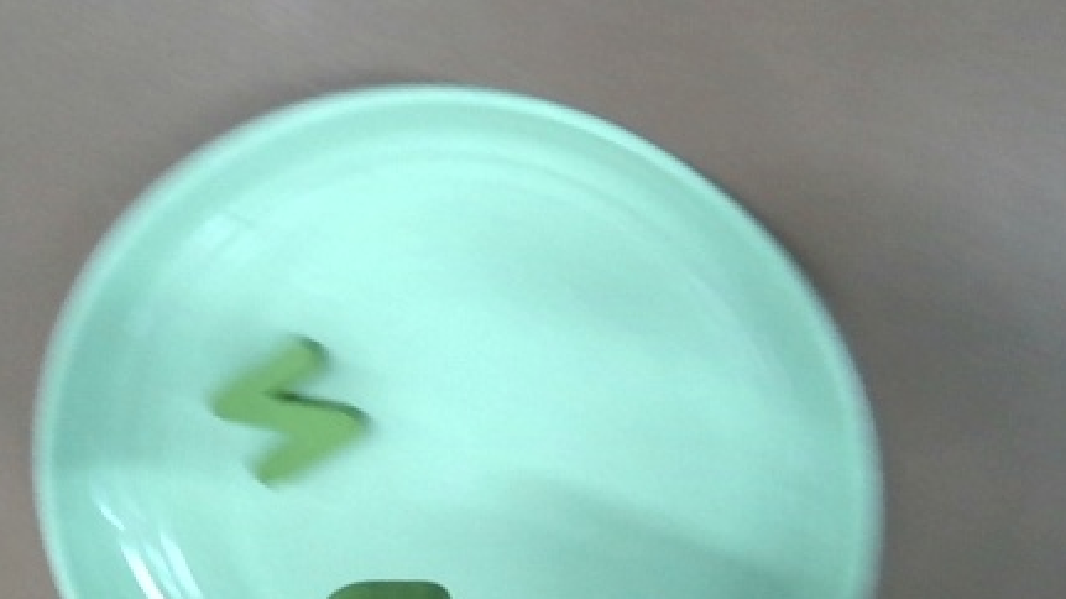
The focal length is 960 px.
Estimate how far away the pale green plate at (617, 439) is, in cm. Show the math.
Real size: about 19.4 cm
Opposite edges: (44, 371), (875, 484)
Apparent size = sqrt((875 - 44)^2 + (484 - 371)^2) = 839 px
Depth = focal length * real size / apparent size = 960 * 19.4 / 839 = 22.2 cm
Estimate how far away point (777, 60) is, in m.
0.22
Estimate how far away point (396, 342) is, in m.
0.24
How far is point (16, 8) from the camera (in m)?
0.24
